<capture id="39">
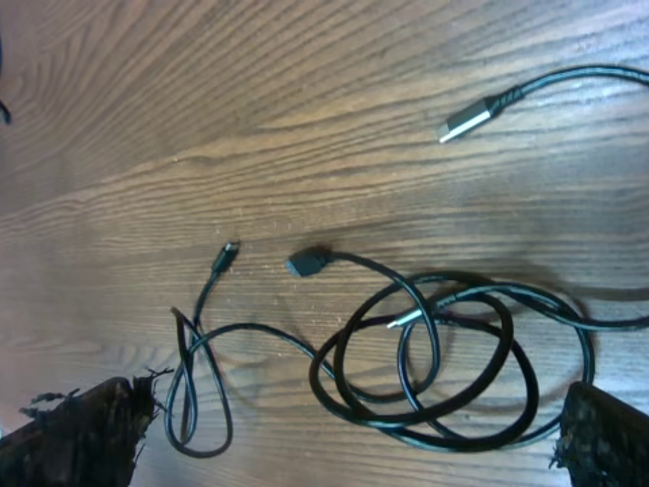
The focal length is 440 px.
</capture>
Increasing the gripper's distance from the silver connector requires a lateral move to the left.
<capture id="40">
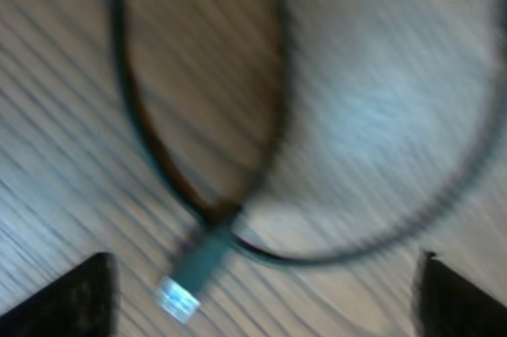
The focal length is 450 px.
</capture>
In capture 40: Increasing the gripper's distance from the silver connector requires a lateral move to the right.
